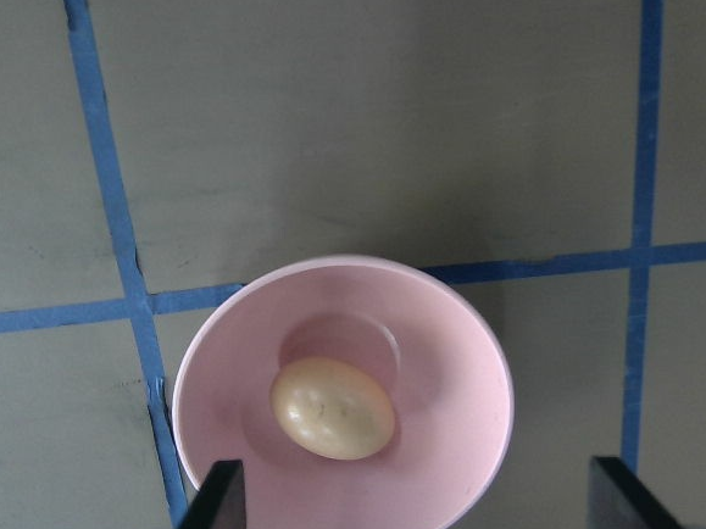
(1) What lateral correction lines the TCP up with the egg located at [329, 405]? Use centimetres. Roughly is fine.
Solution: That's 3 cm left.
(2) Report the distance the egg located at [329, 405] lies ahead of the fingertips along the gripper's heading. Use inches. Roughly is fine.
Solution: About 3 in, forward only.
